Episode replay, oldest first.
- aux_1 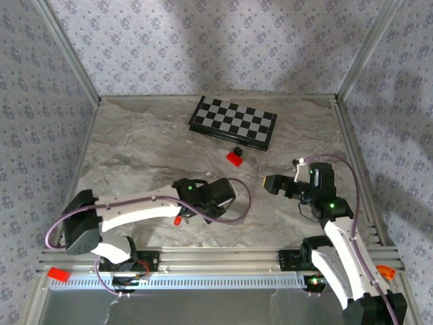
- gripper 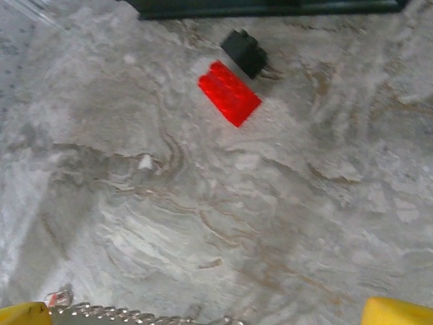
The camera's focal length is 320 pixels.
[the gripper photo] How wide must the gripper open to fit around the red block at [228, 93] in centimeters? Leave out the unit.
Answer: 3.1
